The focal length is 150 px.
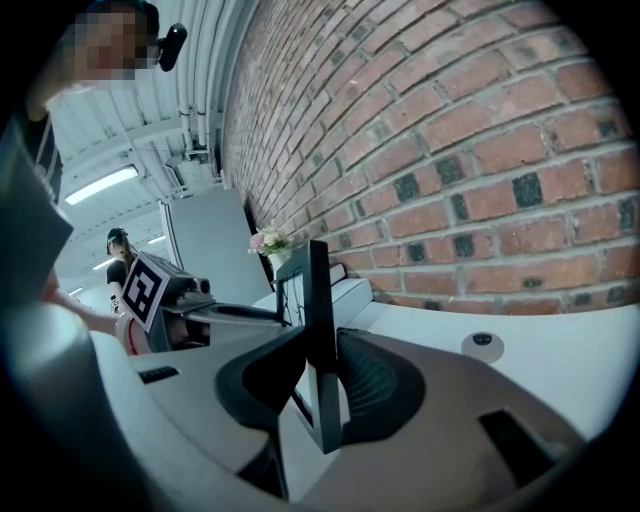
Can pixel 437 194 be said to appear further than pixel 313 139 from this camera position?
No

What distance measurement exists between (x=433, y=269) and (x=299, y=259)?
251 millimetres

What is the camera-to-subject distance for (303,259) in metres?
0.116

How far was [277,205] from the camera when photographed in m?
0.675

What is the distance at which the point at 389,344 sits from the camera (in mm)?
70

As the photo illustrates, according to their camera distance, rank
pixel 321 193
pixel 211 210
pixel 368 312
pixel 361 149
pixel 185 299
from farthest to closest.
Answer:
pixel 211 210 > pixel 321 193 > pixel 368 312 > pixel 361 149 > pixel 185 299

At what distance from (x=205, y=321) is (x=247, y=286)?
0.931 m

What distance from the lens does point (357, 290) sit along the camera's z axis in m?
0.347

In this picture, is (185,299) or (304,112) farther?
(304,112)

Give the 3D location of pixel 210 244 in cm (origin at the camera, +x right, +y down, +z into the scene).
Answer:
(-71.0, -4.7, 84.5)

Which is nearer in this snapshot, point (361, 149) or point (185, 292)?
point (185, 292)

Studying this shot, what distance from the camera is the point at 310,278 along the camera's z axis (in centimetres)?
10.6

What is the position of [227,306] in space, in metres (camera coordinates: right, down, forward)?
(-0.124, 0.073, 0.176)

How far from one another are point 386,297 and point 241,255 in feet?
3.049

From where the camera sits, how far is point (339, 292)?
1.119ft

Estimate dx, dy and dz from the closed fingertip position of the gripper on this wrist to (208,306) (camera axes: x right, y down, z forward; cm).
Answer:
(-13.4, 1.6, 5.1)

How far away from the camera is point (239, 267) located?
935 millimetres

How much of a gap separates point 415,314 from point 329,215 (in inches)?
12.66

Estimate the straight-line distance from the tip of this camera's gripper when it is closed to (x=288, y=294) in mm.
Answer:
49

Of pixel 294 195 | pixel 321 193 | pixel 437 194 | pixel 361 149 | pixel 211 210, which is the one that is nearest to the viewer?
pixel 437 194

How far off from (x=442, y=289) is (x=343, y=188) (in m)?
0.303

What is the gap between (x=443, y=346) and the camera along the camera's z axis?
159 mm

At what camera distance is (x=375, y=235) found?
31.8cm

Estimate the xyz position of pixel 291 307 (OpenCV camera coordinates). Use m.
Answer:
(-0.028, 0.054, 0.140)

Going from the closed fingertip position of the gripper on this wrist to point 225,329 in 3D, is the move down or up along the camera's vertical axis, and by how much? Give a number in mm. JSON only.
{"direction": "down", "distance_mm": 23}

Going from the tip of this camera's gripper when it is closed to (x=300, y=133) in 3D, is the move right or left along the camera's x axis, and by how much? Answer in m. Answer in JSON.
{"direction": "left", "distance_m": 0.054}

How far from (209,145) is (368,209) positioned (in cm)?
221.5
